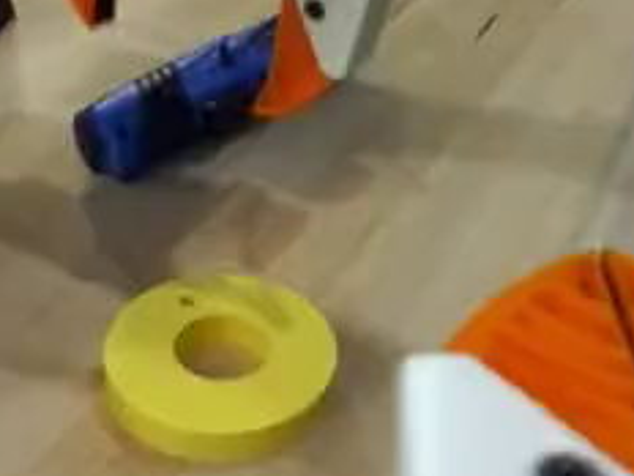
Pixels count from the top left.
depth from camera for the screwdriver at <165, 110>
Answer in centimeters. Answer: 50.2
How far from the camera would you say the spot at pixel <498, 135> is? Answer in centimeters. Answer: 56.8
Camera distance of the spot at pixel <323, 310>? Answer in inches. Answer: 17.0
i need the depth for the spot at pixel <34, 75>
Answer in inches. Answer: 23.0
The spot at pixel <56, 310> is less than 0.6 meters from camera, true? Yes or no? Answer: yes
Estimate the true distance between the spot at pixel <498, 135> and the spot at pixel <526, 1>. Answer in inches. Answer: 8.3
